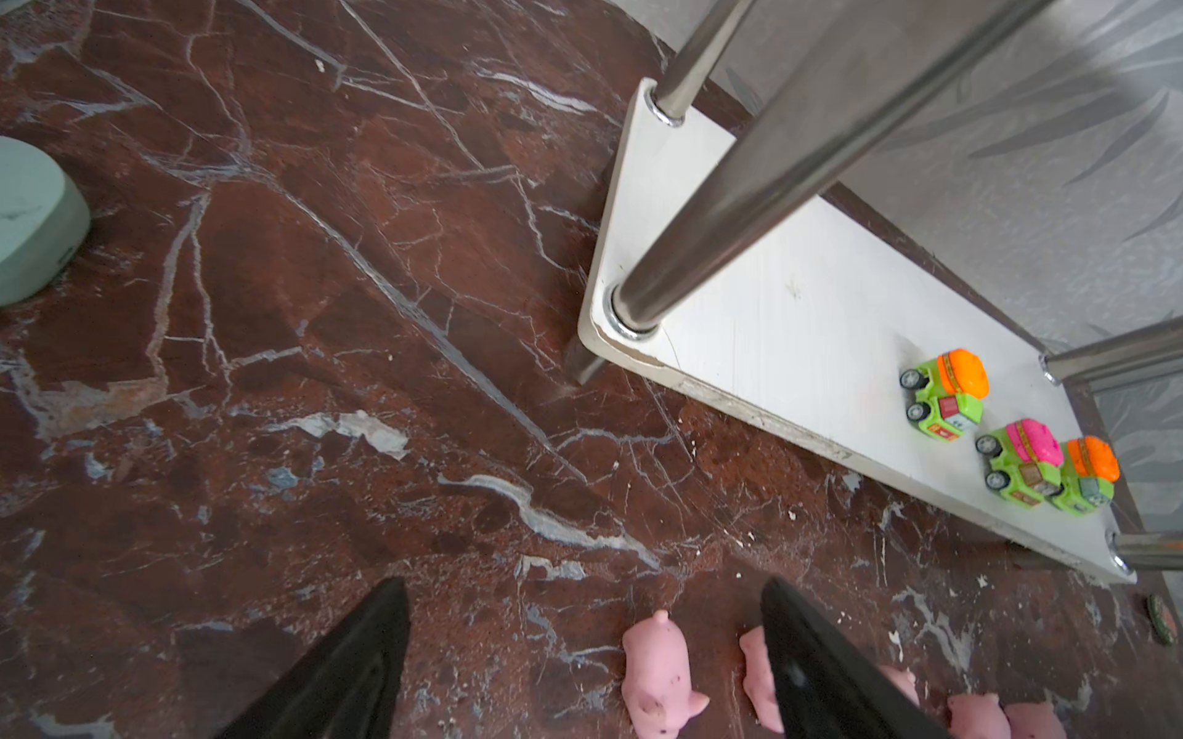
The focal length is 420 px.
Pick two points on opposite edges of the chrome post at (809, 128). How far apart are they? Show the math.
Real size ≈ 2.6 cm
Opposite edges: (779, 92), (842, 169)
Apparent size = sqrt((842 - 779)^2 + (169 - 92)^2) = 99 px
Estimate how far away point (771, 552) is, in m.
0.267
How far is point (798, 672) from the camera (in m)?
0.078
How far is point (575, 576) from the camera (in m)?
0.209
